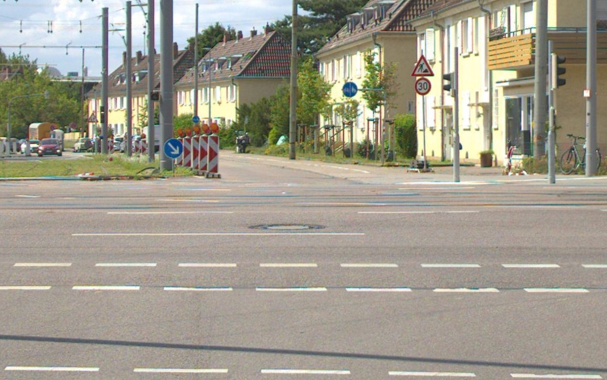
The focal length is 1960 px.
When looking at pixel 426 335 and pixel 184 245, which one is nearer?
pixel 426 335

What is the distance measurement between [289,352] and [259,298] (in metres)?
2.70

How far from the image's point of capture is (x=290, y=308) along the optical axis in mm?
14162

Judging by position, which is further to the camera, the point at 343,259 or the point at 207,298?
the point at 343,259

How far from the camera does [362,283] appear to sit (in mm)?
15746

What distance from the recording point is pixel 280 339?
12296mm

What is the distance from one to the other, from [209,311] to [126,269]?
10.1ft

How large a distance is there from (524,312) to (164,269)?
3.83m

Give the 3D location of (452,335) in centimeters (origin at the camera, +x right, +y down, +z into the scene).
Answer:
(97, 94, 1281)

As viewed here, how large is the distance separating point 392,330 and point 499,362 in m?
1.48

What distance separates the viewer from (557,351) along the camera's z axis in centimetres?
1209

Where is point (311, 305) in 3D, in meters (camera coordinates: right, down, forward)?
(0.06, 0.83, 14.31)

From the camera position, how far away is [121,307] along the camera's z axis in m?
14.1

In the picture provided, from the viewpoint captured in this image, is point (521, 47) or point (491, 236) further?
point (521, 47)

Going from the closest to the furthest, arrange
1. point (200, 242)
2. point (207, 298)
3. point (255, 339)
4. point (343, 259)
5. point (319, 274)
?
1. point (255, 339)
2. point (207, 298)
3. point (319, 274)
4. point (343, 259)
5. point (200, 242)

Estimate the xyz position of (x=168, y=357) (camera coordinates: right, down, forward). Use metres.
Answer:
(-0.79, 0.98, 11.58)

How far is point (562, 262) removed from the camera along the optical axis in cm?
1775

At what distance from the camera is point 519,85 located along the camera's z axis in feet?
234

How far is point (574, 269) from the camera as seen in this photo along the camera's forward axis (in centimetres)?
1703

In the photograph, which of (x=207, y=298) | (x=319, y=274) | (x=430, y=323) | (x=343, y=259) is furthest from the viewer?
(x=343, y=259)

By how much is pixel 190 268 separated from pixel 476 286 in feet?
8.62

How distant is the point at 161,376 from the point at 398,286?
4907 mm

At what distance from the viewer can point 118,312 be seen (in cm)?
1379
